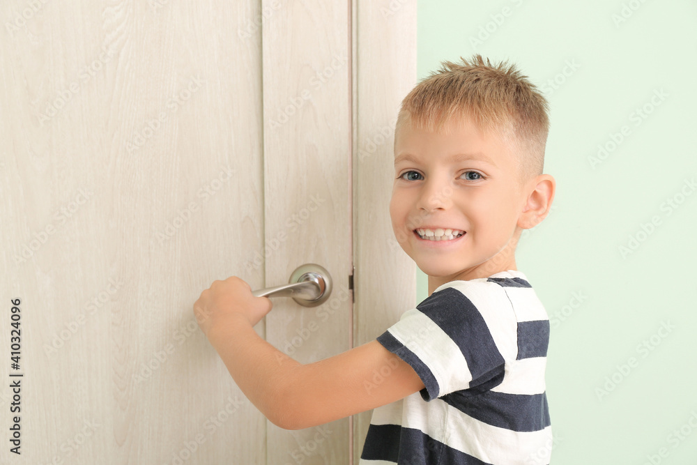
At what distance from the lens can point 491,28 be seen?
0.90m

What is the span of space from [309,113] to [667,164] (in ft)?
2.16

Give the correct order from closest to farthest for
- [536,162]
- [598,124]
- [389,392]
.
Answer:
1. [389,392]
2. [536,162]
3. [598,124]

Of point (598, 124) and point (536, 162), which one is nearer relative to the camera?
point (536, 162)

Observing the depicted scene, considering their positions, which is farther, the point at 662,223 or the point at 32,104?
the point at 662,223

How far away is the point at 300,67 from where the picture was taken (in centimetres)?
82

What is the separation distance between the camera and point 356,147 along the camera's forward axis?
0.84 metres

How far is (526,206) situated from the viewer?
0.76 metres

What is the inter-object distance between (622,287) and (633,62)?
0.41 m

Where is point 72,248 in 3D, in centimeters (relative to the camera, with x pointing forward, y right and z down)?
(81, -44, 3)

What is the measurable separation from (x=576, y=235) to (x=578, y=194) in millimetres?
77

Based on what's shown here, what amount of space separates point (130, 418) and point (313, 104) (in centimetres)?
59

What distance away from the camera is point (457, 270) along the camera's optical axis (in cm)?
72

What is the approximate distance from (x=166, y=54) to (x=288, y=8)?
0.21m

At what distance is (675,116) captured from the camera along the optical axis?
929 millimetres

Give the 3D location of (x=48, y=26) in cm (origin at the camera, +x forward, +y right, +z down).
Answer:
(79, -46, -32)

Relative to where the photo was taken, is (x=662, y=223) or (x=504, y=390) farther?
(x=662, y=223)

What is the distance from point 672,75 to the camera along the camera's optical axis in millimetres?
924

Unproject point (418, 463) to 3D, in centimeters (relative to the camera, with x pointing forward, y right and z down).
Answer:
(65, 9, 29)

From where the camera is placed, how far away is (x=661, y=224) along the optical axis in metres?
0.94

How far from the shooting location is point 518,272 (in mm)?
733

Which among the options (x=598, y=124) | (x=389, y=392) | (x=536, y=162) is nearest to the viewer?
(x=389, y=392)

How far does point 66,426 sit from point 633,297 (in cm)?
101
